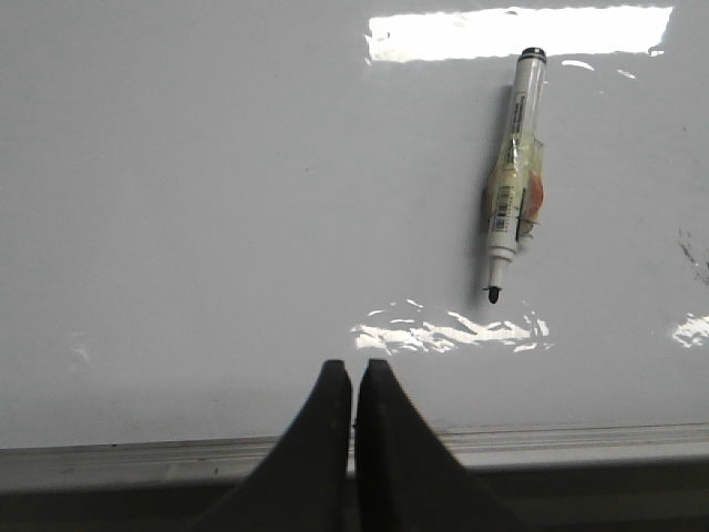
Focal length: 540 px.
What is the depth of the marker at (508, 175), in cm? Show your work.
Real size ≈ 2.9 cm
Opposite edges: (489, 175), (542, 176)
Size in pixels = sqrt((542 - 489)^2 + (176 - 175)^2) = 53 px
Distance = focal length * real size / size in pixels = 540 * 2.9 / 53 = 29.5 cm
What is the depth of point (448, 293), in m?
0.283
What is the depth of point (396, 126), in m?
0.302
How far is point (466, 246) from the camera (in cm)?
28.9
